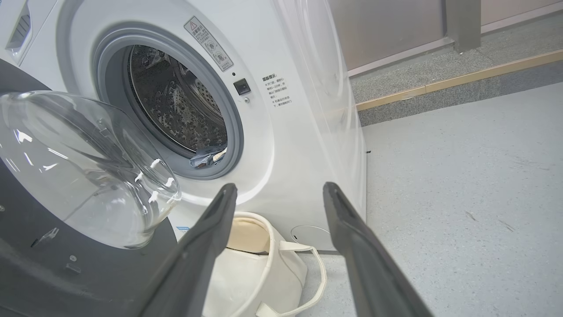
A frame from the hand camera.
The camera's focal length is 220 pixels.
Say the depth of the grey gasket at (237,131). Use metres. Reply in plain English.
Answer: Close to 0.415 m.
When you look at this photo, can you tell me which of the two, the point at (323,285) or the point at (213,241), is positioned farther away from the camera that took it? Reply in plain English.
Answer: Farther: the point at (323,285)
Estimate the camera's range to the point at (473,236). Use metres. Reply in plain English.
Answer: It's 0.489 m away.
